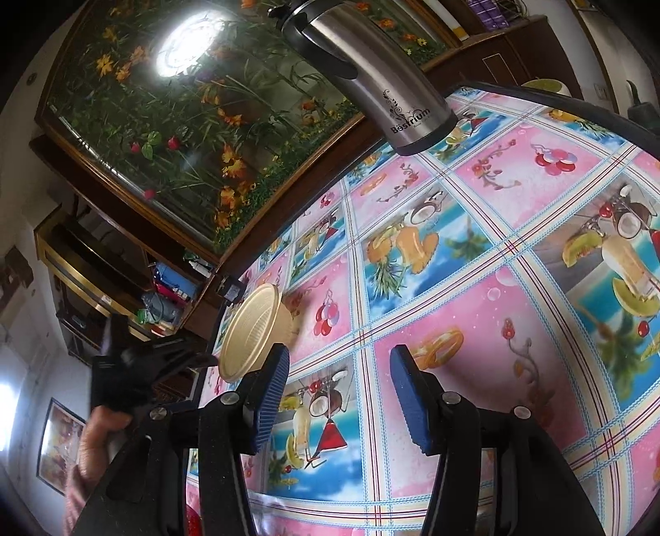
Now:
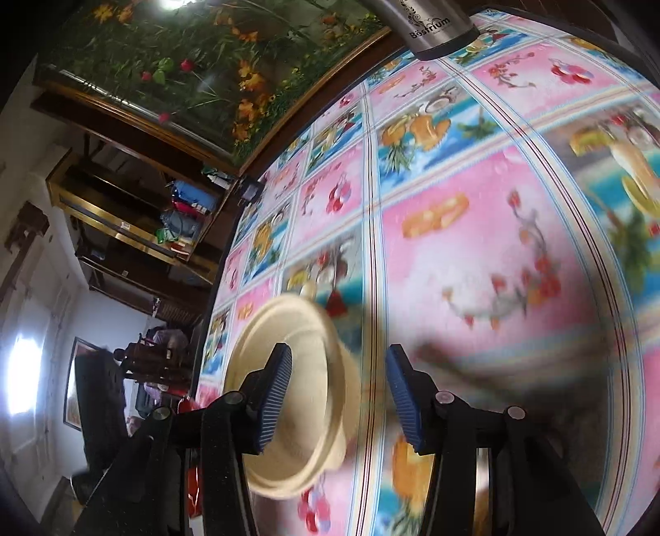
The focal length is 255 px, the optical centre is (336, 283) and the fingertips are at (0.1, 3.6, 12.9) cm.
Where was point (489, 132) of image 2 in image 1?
[479, 250]
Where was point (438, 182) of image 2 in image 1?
[430, 311]
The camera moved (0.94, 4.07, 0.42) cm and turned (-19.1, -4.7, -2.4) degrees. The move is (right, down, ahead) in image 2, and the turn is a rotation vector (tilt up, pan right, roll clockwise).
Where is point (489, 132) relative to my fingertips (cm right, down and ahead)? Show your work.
Same point in image 1: (479, 250)
Lens distortion: too large to triangulate
Depth by eye ~ 14.2 cm
Right of the camera ~ 11.6 cm
Down from the camera ~ -11.5 cm
From the fingertips = (right, down, depth) - fingertips = (11.6, -11.5, 14.2) - (0.1, 3.6, 12.9) = (11.5, -15.1, 1.3) cm
Between the fingers? no
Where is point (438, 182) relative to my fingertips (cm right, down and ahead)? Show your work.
Same point in image 1: (430, 311)
Lens distortion: too large to triangulate
Depth by eye ~ 16.8 cm
Right of the camera ~ 7.6 cm
Down from the camera ~ -7.6 cm
From the fingertips = (right, down, depth) - fingertips = (7.6, -7.6, 16.8) - (0.1, 3.6, 12.9) = (7.5, -11.2, 3.9) cm
Between the fingers? no
